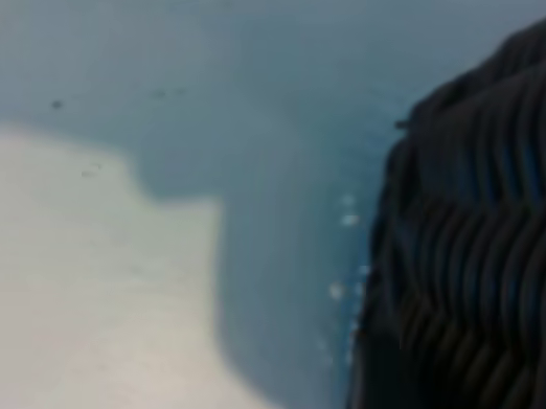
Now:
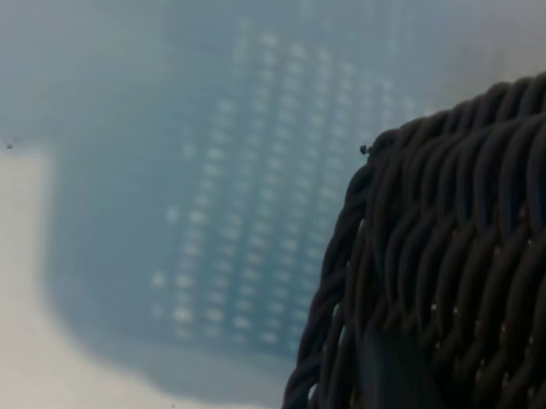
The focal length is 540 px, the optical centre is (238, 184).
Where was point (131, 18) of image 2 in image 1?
out of view
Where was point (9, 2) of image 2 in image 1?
out of view
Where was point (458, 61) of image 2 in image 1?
out of view
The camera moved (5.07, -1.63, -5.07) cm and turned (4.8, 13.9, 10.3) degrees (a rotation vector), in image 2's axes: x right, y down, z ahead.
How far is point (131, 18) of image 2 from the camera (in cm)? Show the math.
Match in image 1: out of view, so can't triangulate
Depth ≈ 20.2 cm
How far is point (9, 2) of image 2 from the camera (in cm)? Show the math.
Match in image 1: out of view, so can't triangulate
Depth ≈ 18.7 cm
